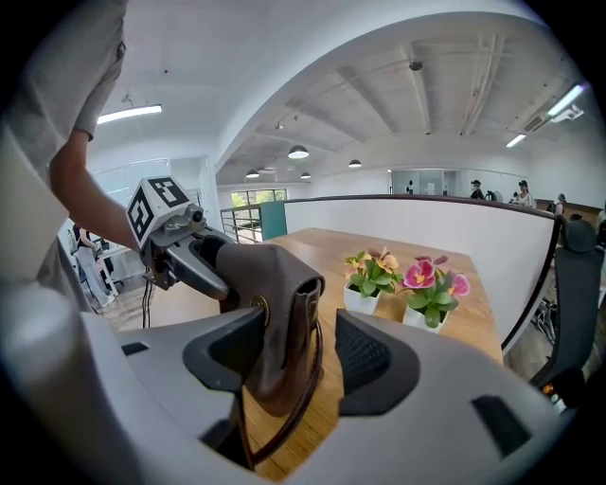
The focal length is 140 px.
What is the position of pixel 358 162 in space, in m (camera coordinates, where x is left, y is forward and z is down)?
(-2.151, 5.026, -3.047)

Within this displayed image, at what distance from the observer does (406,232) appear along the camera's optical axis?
0.659m

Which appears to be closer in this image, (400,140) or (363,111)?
(363,111)

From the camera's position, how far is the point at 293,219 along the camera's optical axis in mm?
1335

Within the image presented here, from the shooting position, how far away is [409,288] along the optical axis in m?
0.187

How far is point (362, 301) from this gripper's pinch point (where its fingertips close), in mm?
201

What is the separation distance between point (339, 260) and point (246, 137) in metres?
2.548

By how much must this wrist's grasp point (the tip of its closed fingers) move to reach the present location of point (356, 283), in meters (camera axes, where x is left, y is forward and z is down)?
(-0.102, 0.135, 0.025)

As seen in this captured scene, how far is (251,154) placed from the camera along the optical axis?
4.752 m

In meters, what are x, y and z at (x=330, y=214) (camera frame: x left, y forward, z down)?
(-0.196, 1.008, -0.183)

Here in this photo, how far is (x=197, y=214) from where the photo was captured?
0.607ft

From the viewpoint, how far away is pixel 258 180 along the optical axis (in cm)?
534.9

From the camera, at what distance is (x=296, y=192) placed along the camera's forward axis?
6.127 m

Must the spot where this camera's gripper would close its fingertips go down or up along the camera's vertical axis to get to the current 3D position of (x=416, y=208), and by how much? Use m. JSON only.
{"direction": "up", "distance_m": 0.207}

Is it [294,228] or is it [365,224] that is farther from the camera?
[294,228]

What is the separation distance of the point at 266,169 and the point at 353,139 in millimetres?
3594

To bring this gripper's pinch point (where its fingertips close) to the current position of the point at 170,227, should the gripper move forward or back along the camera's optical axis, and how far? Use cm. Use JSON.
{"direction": "forward", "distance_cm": 3.7}

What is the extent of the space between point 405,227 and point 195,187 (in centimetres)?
459.3

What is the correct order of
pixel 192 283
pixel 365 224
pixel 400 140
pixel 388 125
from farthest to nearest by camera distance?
1. pixel 400 140
2. pixel 388 125
3. pixel 365 224
4. pixel 192 283

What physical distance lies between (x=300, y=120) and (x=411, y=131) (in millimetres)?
3784

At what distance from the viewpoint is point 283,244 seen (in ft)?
2.540

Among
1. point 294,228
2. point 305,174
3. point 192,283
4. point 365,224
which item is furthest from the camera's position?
point 305,174

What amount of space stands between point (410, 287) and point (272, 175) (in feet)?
20.276

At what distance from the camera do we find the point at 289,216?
1.365 m

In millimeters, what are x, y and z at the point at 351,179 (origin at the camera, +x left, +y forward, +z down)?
(-1981, 5476, -2491)

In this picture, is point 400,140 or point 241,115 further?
point 400,140

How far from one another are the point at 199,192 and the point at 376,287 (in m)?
4.627
